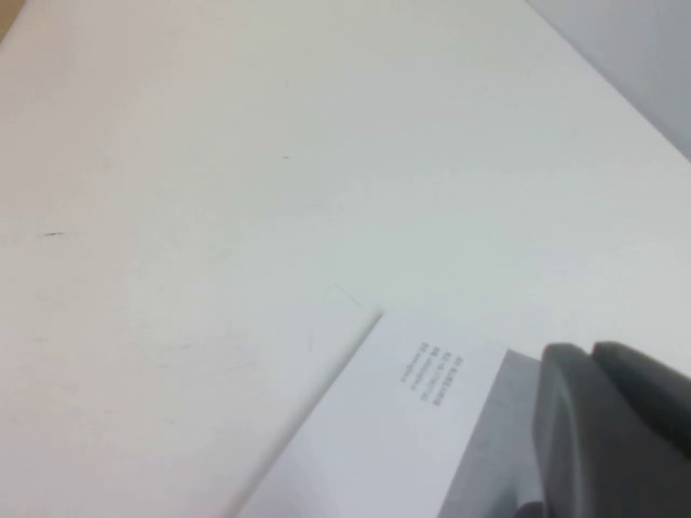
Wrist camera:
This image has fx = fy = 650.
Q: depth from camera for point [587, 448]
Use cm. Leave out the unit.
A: 6.6
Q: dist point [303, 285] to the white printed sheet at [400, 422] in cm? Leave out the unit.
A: 9.4
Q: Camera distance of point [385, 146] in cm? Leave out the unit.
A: 44.3
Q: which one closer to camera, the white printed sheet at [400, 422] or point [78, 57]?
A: white printed sheet at [400, 422]
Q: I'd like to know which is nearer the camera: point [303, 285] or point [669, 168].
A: point [303, 285]
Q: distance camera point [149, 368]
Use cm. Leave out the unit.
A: 28.4
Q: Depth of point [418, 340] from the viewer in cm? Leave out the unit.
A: 30.2
